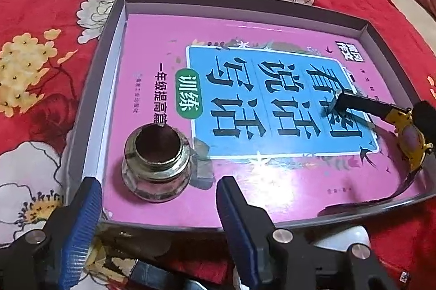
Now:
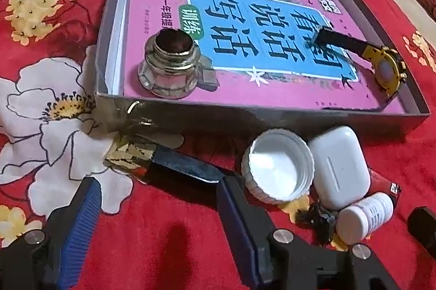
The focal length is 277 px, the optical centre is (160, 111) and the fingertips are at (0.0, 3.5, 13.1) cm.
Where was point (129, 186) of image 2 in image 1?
out of view
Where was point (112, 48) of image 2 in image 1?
[94, 137]
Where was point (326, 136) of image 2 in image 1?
[334, 238]
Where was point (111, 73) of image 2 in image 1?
[92, 167]
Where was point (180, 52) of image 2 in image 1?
[163, 161]
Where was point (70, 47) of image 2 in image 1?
[50, 131]
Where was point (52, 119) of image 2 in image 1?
[28, 223]
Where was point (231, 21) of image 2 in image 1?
[236, 90]
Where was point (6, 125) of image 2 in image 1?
out of view
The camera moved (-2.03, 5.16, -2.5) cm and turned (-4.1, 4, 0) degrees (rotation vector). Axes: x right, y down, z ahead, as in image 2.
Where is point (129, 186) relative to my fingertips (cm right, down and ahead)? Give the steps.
Match in image 1: out of view, so can't triangulate
Estimated depth ~ 15.7 cm
Right of the camera ~ -1.8 cm
Down from the camera ~ 4.4 cm
Offset = (right, down, depth) - fingertips = (-1.8, 4.4, 15.7) - (0.0, 3.5, 13.1) = (-1.8, 0.9, 2.6) cm
Between the fingers? no
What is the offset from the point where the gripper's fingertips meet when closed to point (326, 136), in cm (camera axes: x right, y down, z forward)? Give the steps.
Match in image 1: (334, 238)
Lens distortion: too large to triangulate
Estimated depth ~ 16.9 cm
Right of the camera ~ 11.6 cm
Down from the camera ~ 1.8 cm
Offset = (right, down, depth) - fingertips = (11.6, 1.8, 16.9) - (0.0, 3.5, 13.1) = (11.6, -1.7, 3.8) cm
Between the fingers? no
